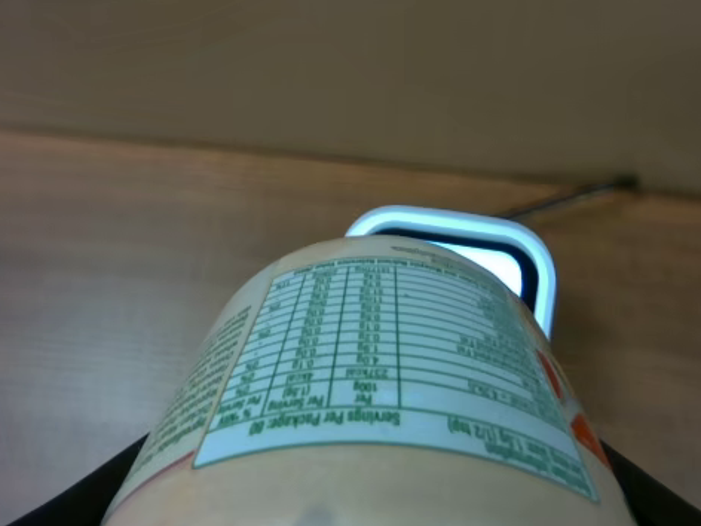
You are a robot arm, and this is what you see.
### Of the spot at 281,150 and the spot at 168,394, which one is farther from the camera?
spot at 281,150

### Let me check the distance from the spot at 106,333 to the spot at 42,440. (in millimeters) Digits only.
64

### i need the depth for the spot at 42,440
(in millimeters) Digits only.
269

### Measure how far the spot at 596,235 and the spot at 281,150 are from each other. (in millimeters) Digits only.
211

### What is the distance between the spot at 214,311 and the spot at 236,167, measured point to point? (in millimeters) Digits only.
103

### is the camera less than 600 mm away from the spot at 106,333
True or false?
true

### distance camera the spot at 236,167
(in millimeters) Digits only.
333

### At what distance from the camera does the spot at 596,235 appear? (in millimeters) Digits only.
292

